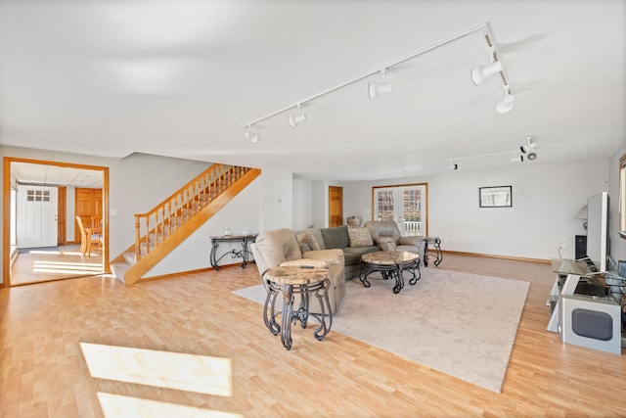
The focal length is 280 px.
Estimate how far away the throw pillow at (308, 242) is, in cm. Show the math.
Edges: (296, 234), (320, 249)
Actual size: about 42.8 cm
Size in the image = sqrt((320 - 296)^2 + (249 - 234)^2) = 28 px
Distance from the camera = focal length * actual size / size in the image = 280 * 42.8 / 28 = 428.0 cm
